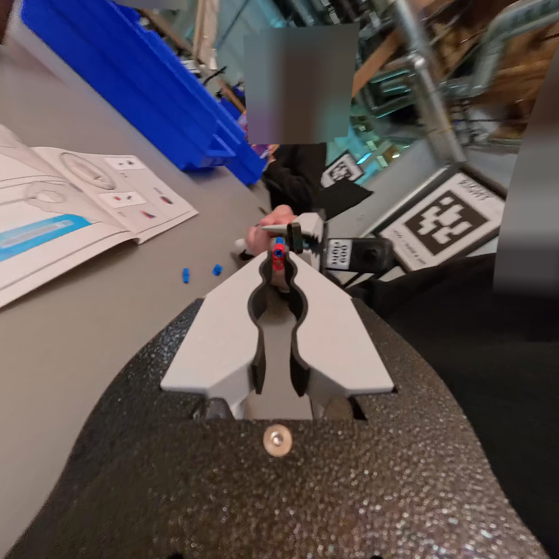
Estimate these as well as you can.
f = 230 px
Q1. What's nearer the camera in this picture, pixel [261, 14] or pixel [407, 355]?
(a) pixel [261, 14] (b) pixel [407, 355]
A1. b

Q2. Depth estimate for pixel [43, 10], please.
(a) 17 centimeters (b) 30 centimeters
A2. b

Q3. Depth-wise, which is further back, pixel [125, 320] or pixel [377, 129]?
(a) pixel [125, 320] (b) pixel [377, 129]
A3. b

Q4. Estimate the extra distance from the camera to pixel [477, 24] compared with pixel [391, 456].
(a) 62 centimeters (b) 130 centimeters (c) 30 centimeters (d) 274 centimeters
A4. d

